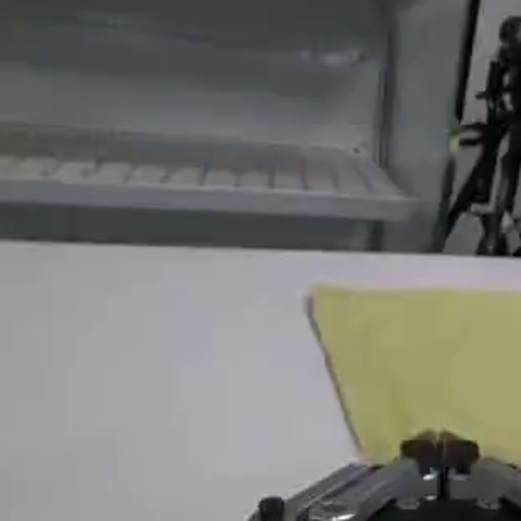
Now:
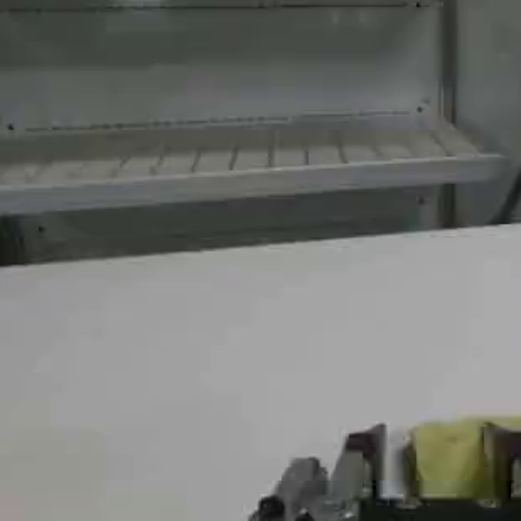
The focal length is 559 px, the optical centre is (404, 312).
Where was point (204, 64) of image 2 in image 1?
[156, 83]
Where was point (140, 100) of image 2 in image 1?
[89, 107]
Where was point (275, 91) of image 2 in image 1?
[222, 117]
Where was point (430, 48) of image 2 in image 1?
[372, 96]
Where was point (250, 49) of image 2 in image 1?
[201, 75]
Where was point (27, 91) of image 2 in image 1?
out of view
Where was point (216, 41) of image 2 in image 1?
[170, 63]
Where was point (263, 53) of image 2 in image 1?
[214, 80]
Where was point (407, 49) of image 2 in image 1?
[350, 95]
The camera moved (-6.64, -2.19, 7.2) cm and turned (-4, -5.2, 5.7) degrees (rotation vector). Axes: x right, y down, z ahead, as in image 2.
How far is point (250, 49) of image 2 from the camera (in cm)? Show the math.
Match in image 1: (201, 75)
Lens distortion: small
Corrected for the turn = (201, 75) rotated by (4, 5.2, -5.7) degrees = (227, 55)
Disparity in x = 227 - 250 = -23 px
Pixels from centre = 227 - 404 = -177 px
Depth = (focal length * move right - pixels from centre * move ahead) / disparity = (559 * (-6.64) - (-177) * 7.2) / (-23) = (-3711.76 - (-1274.4)) / (-23) = -2437.36 / (-23) = 106.0 cm
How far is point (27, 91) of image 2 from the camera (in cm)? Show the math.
Match in image 1: out of view, so can't triangulate
Depth: about 101.7 cm
